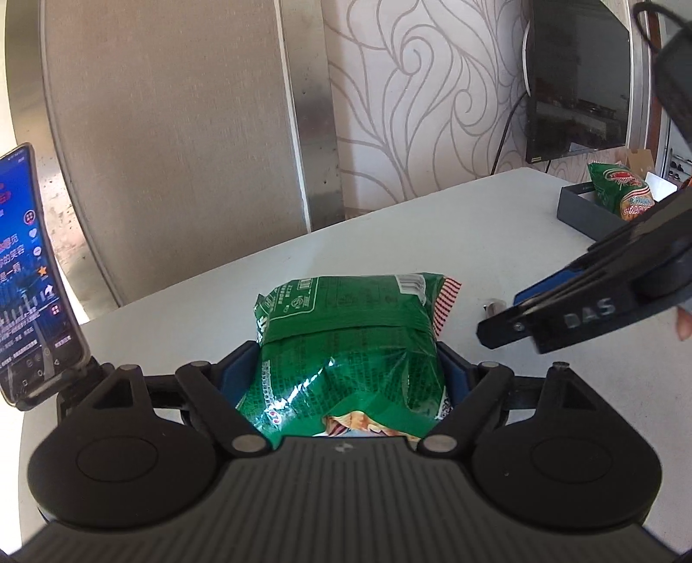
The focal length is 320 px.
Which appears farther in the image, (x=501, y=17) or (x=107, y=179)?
(x=501, y=17)

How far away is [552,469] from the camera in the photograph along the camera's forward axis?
0.146 feet

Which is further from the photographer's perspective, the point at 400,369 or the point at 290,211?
the point at 290,211

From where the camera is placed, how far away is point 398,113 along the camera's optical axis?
0.487 metres

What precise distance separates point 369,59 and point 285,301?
1.443 ft

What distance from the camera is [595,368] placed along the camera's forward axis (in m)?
0.166

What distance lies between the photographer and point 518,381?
8.7cm

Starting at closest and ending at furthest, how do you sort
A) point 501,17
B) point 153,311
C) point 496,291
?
point 496,291
point 153,311
point 501,17

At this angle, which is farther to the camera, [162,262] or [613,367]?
[162,262]

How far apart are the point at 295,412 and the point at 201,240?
0.324m

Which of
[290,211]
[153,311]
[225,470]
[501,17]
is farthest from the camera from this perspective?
[501,17]

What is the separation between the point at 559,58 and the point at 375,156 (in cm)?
52.3

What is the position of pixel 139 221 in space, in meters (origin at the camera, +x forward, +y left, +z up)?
(0.329, 0.247, 0.060)

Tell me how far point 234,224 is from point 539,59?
0.657 m

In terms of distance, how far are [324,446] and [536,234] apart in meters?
0.351

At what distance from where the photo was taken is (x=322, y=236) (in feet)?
1.158

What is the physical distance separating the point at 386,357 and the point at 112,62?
39.0 centimetres

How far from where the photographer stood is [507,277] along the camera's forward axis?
26.2cm

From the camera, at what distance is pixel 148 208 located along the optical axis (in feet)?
1.076

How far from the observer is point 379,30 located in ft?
1.309

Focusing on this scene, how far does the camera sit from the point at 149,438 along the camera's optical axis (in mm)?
54

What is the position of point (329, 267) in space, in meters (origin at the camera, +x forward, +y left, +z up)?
(0.300, 0.014, 0.004)

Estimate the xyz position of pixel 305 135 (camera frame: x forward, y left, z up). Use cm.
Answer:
(37.3, 4.8, 16.8)
